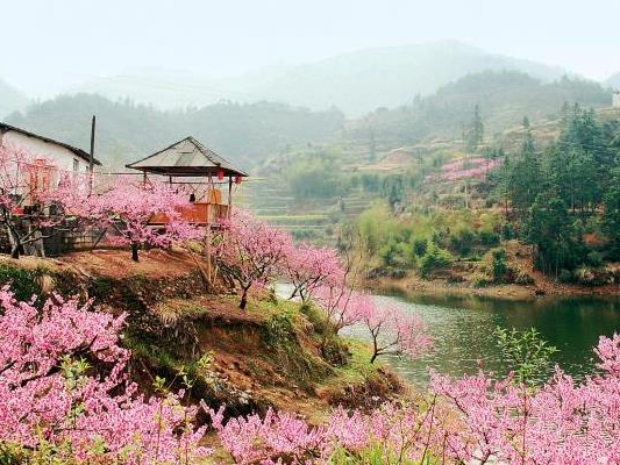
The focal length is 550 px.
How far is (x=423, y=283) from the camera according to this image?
7632 cm

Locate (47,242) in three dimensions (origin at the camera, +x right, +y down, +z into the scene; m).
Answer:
(-9.11, 0.34, 19.30)

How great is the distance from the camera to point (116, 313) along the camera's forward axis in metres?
15.8

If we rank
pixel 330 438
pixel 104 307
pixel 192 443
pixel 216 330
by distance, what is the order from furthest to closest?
pixel 216 330
pixel 104 307
pixel 330 438
pixel 192 443

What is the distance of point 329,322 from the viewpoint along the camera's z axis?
27706mm

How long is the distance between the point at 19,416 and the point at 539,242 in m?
71.2

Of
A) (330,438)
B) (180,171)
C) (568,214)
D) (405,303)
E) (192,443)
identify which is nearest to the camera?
(192,443)

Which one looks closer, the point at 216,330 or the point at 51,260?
the point at 51,260

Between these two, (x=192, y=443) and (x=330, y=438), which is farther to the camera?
(x=330, y=438)

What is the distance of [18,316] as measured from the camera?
701 centimetres

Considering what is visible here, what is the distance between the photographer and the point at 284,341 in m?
21.1

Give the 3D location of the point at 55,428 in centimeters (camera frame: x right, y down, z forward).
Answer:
(-271, 209, 593)

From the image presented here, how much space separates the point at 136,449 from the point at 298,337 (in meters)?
17.1

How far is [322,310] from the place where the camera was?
31.6 metres

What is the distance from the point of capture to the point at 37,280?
14127 mm

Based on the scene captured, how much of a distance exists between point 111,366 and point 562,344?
114 ft

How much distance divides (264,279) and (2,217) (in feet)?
38.7

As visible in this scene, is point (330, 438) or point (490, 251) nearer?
point (330, 438)

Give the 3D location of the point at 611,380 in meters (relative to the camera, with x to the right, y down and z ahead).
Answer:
(6.91, 3.40, 12.56)

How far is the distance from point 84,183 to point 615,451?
2124cm

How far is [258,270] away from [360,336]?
1960 centimetres

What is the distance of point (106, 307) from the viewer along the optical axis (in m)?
15.6

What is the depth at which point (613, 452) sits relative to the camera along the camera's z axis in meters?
7.47
